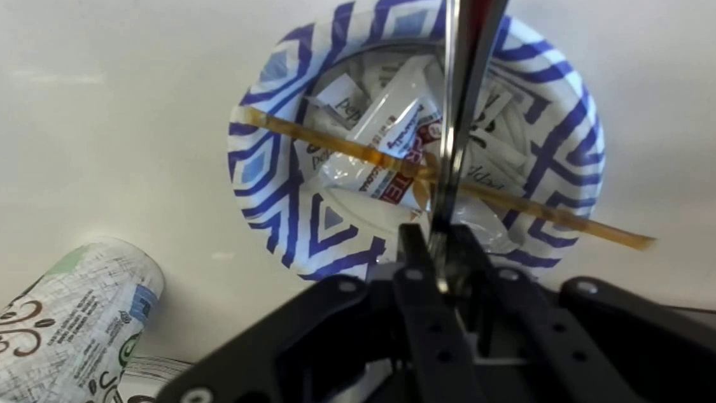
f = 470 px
Input: Is a brown stirrer visible? (Y/N)
Output: Y
Input: What's the distance between the point at (203,260) and the plate near (573,125)?
Output: 22 centimeters
